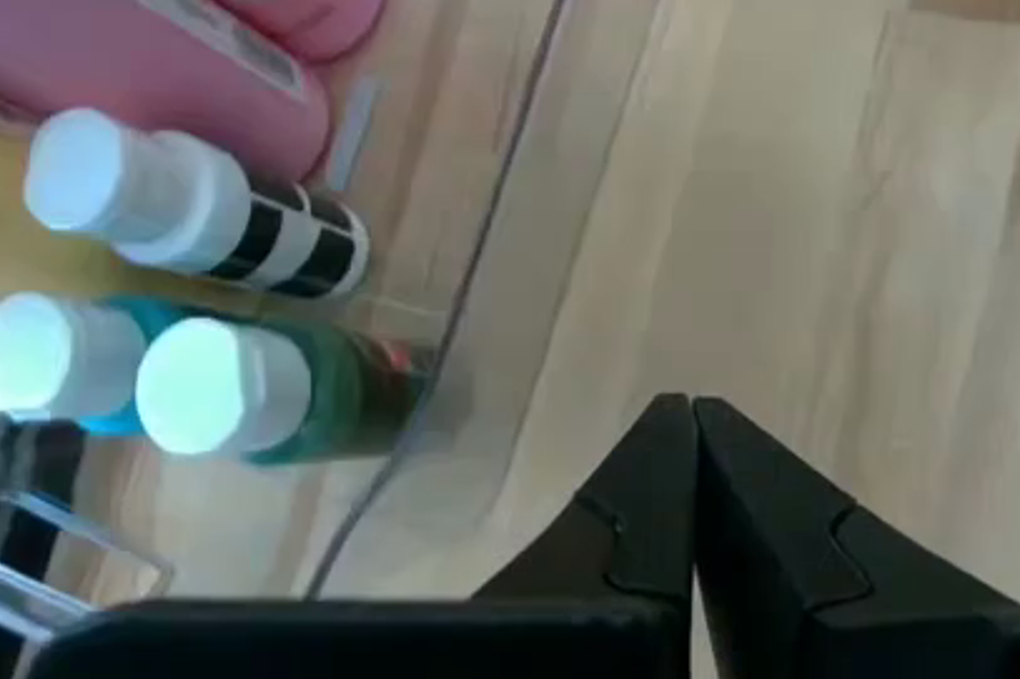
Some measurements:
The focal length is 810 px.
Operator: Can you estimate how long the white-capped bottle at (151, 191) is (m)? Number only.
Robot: 0.098
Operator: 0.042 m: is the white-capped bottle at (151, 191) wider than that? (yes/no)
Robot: no
